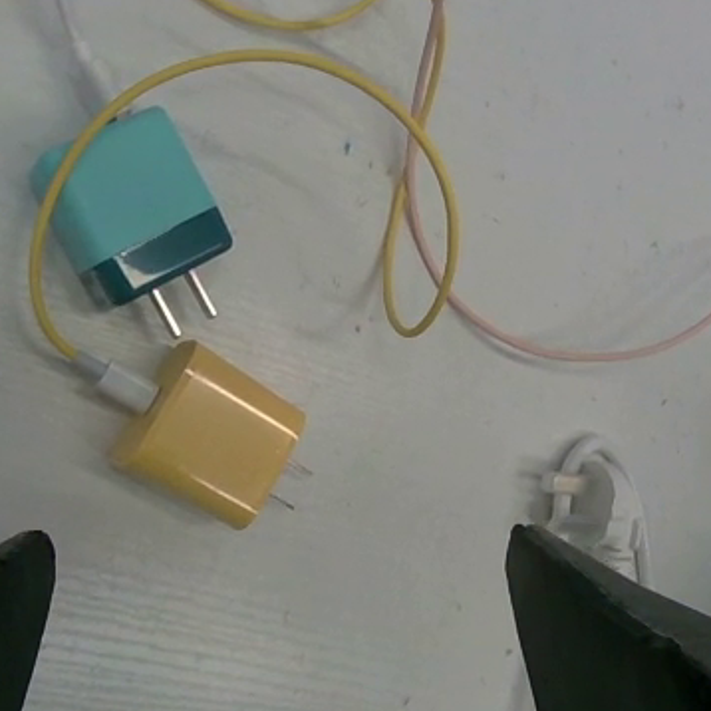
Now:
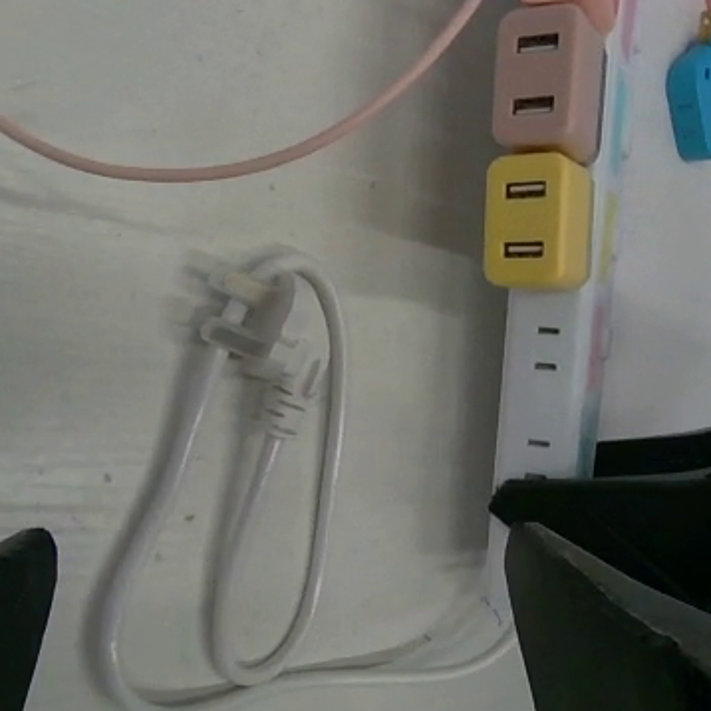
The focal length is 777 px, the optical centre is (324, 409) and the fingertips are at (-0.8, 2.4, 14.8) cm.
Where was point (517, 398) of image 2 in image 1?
out of view
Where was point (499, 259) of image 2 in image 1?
out of view
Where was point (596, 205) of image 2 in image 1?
out of view
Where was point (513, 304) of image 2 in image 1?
out of view
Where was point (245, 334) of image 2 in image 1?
[578, 520]
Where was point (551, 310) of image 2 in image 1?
out of view
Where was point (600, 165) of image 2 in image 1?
out of view
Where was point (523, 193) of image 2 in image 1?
out of view
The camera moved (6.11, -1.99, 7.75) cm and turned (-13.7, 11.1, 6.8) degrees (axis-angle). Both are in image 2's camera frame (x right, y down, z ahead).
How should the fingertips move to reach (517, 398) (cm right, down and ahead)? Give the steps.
In image 1: out of view, so can't triangulate
Depth ≈ 28.8 cm
Right of the camera = (x - centre x) · depth / focal length = (517 - 324) · 28.8 / 777 = 7.2 cm
Down from the camera = (y - centre y) · depth / focal length = (398 - 409) · 28.8 / 777 = -0.4 cm
From the fingertips = (right, down, depth) - fingertips = (7.2, -0.4, 28.8) - (-0.8, 2.4, 14.8) = (8.0, -2.8, 14.0) cm
Between the fingers? no
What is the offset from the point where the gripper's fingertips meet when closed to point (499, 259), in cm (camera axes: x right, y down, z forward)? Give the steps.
In image 1: out of view, so can't triangulate
Depth ≈ 26.3 cm
Right of the camera = (x - centre x) · depth / focal length = (499 - 324) · 26.3 / 777 = 5.9 cm
Down from the camera = (y - centre y) · depth / focal length = (259 - 409) · 26.3 / 777 = -5.1 cm
From the fingertips = (right, down, depth) - fingertips = (5.9, -5.1, 26.3) - (-0.8, 2.4, 14.8) = (6.7, -7.5, 11.5) cm
Between the fingers? no
